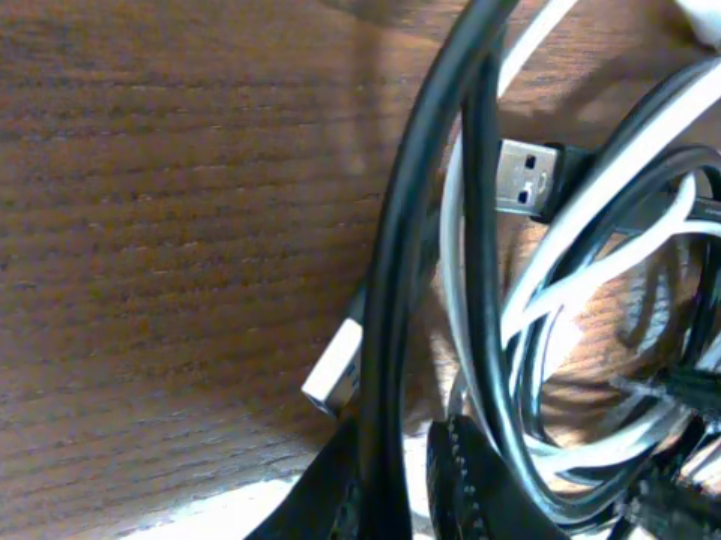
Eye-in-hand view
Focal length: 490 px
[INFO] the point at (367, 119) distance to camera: 3.2 in
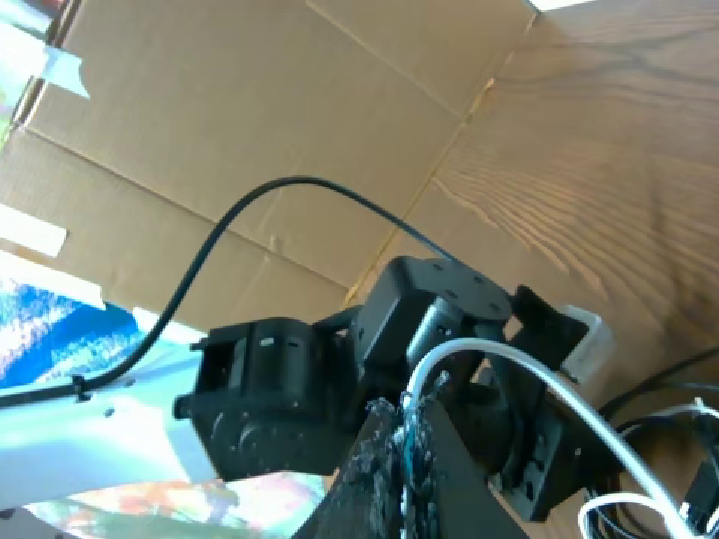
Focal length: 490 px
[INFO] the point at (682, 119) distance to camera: 17.1 in
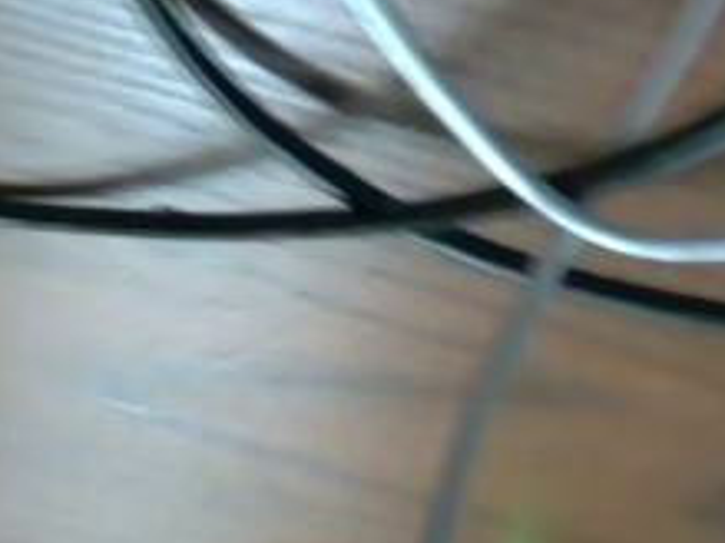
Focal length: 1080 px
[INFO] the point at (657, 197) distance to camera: 6.6 in
